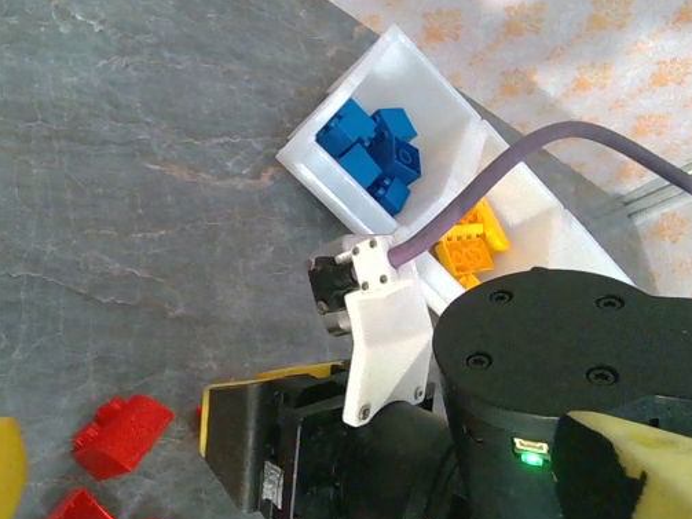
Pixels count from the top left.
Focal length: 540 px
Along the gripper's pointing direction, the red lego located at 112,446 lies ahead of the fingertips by 10.3 centimeters.
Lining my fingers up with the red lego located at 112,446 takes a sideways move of 7.5 centimeters to the left.
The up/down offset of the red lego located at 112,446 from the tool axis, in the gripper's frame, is 11.1 centimeters down.
